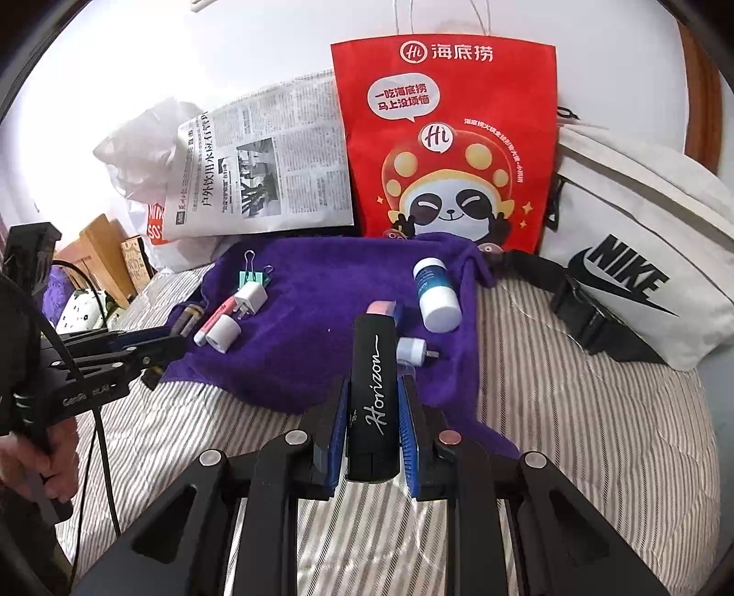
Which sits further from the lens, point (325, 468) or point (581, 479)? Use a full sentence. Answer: Of point (581, 479) and point (325, 468), the camera is farther from point (581, 479).
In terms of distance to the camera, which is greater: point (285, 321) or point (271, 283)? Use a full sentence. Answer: Seen from the camera, of point (285, 321) and point (271, 283) the further one is point (271, 283).
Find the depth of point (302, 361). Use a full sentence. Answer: Seen from the camera, point (302, 361) lies at a depth of 0.255 meters.
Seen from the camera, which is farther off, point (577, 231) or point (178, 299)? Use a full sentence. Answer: Depth comparison of point (577, 231) and point (178, 299): the farther is point (178, 299).
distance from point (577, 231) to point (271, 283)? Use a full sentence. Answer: A straight line from point (577, 231) to point (271, 283) would be 0.372 meters long.
